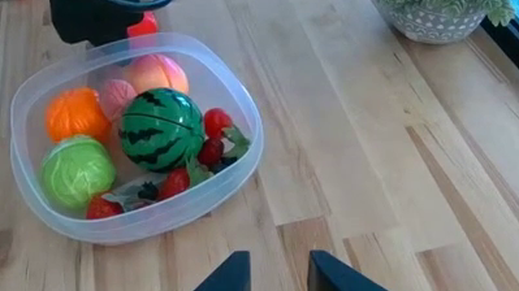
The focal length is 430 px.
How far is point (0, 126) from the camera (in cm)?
36.7
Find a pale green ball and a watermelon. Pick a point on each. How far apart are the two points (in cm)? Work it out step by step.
Pale green ball: pixel (76, 168), depth ~ 28.9 cm
Watermelon: pixel (160, 131), depth ~ 28.1 cm
Gap in the image plane ~ 6.4 cm
Depth gap = 28.9 - 28.1 = 0.8 cm
Straight-line distance = sqrt(gap in the image plane**2 + depth gap**2) = sqrt(6.4**2 + 0.8**2) = 6.4 cm
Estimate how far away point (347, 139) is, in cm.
36.1
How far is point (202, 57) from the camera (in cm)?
34.9
